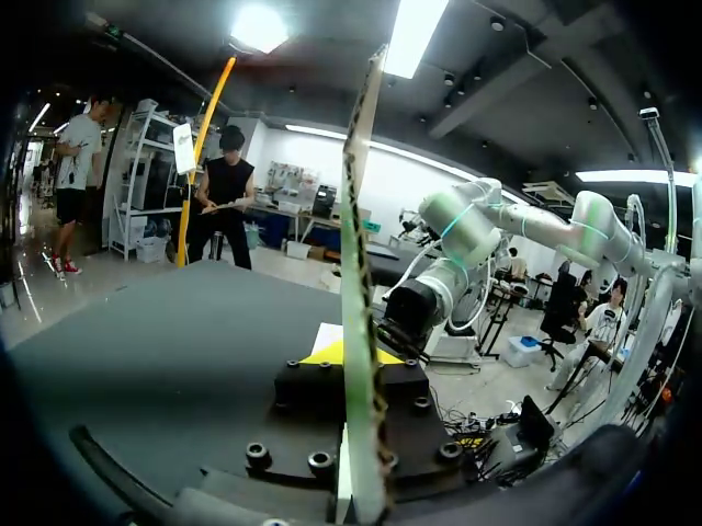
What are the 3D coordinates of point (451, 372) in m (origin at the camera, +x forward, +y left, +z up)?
(1.626, -0.814, -0.951)

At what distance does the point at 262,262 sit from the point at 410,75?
123.38 inches

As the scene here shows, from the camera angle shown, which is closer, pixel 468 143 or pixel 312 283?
pixel 312 283

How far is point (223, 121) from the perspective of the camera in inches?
155.64

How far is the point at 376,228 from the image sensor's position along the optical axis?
14.785 feet

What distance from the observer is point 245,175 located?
5.116 feet

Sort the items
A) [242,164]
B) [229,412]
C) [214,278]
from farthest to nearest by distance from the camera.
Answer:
1. [242,164]
2. [214,278]
3. [229,412]

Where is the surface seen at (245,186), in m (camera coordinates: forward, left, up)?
(1.581, 0.823, 0.540)

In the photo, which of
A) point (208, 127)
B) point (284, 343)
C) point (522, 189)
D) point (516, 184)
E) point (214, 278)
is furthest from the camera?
point (516, 184)

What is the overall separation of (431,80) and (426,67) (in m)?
0.32

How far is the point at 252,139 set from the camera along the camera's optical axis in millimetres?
4042

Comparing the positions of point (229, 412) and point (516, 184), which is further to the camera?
point (516, 184)

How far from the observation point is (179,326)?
12.81 inches

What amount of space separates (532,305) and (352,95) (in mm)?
6406

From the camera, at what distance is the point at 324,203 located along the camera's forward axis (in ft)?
14.25

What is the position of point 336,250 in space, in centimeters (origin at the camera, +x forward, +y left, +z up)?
(449.7, 32.5, 13.5)

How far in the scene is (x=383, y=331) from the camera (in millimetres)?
328

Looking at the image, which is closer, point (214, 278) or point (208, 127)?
point (214, 278)

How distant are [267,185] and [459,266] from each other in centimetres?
497.0

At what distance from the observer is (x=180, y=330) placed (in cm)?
31.6

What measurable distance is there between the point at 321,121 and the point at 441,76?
2.63 metres

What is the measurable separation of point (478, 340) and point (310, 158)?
453.5 cm

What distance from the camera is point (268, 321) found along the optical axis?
0.46m
